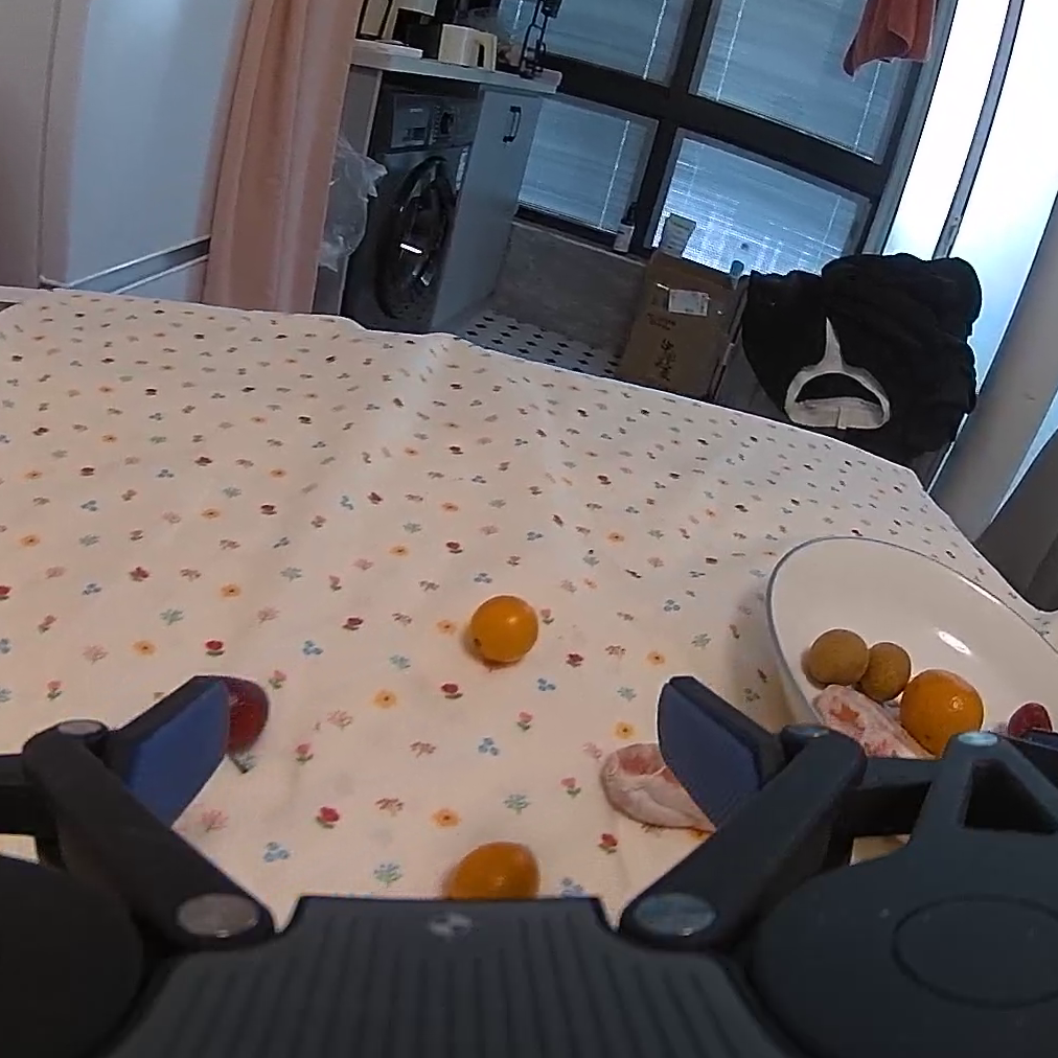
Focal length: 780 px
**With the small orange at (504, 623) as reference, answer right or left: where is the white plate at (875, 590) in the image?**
right

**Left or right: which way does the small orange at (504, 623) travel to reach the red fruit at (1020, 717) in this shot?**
right

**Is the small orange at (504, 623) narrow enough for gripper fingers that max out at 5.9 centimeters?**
yes

